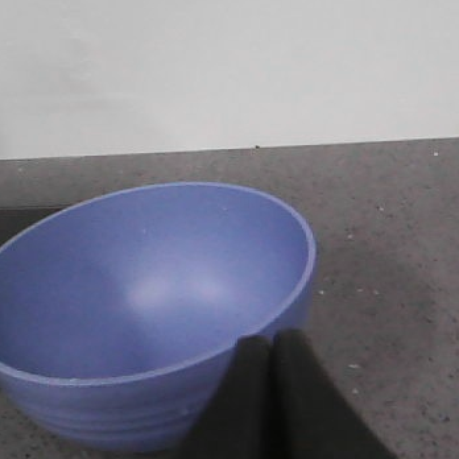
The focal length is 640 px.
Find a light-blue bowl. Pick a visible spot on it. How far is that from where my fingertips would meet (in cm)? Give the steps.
Where the fingertips would meet: at (279, 380), depth ≈ 11.7 cm
Light-blue bowl: at (107, 317), depth ≈ 33.2 cm
Forward = object depth − fingertip depth = 33.2 − 11.7 = 21.5 cm
Right of the fingertips ≈ -8.7 cm
Down from the fingertips ≈ 2.6 cm
Straight-line distance = √(forward² + right² + down²) = √(21.5² + (-8.7)² + 2.6²) = 23.3 cm
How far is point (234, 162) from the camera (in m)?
0.533
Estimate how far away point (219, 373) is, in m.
0.226
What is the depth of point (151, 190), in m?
0.343
